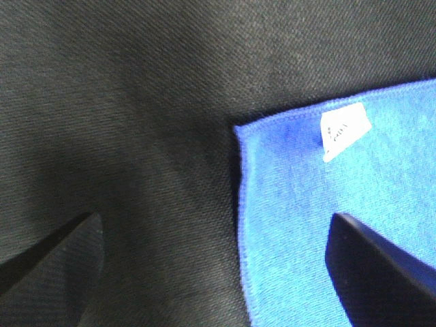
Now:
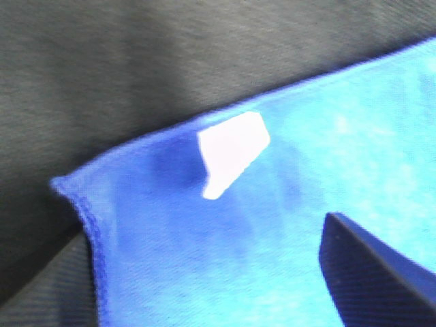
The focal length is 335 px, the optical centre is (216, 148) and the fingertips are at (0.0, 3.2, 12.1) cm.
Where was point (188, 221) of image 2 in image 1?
[299, 177]
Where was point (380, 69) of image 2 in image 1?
out of view
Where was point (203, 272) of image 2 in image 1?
[304, 217]
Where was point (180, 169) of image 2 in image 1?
[301, 138]
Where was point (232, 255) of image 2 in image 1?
[326, 207]
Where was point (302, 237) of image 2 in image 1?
[379, 203]
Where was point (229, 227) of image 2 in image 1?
[327, 186]
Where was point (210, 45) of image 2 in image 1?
[332, 48]
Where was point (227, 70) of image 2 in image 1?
[342, 68]
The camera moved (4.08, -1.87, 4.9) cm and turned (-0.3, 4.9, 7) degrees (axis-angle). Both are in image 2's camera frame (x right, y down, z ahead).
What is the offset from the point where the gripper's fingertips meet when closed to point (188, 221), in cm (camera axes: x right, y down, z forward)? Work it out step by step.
In image 1: (299, 177)
Lens distortion: small
Corrected for the turn = (299, 177) rotated by (0.3, -4.9, -7) degrees = (272, 166)
Parallax in x = 272 - 188 = 84 px
Pixels from centre = 272 - 216 = 56 px
Depth = (focal length * move right - pixels from centre * move ahead) / parallax = (335 * 4.08 - 56 * 4.9) / 84 = (1366.8 - 274.4) / 84 = 1092.4 / 84 = 13.0 cm
Right of the camera = (x - centre x) * depth / focal length = (188 - 216) * 13.0 / 335 = -1.1 cm
Down from the camera = (y - centre y) * depth / focal length = (221 - 148) * 13.0 / 335 = 2.8 cm
Offset = (right, down, depth) - fingertips = (-1.1, 2.8, 13.0) - (0.0, 3.2, 12.1) = (-1.1, -0.4, 0.9) cm
Is that point where the fingertips would close? maybe
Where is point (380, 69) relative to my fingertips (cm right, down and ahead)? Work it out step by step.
In image 1: out of view, so can't triangulate
Depth ~ 15.6 cm
Right of the camera = (x - centre x) * depth / focal length = (380 - 216) * 15.6 / 335 = 7.6 cm
Down from the camera = (y - centre y) * depth / focal length = (69 - 148) * 15.6 / 335 = -3.7 cm
Offset = (right, down, depth) - fingertips = (7.6, -3.7, 15.6) - (0.0, 3.2, 12.1) = (7.6, -6.9, 3.5) cm
Is that point where the fingertips would close? no
